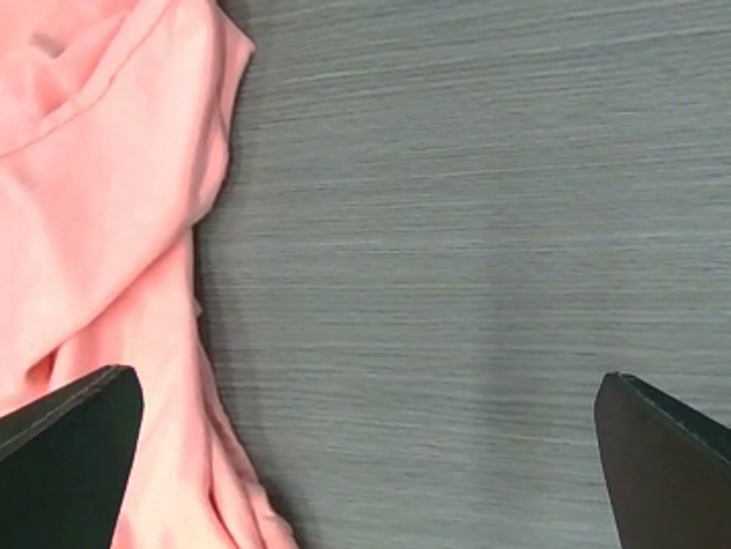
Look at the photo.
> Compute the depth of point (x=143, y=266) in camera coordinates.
15.0 inches.
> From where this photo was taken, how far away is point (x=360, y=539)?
13.9 inches.
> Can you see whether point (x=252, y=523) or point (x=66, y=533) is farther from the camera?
That's point (x=252, y=523).
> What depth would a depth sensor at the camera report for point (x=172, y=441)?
Around 14.4 inches.
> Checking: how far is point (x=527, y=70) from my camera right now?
I'd say 13.8 inches.
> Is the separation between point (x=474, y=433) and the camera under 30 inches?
yes
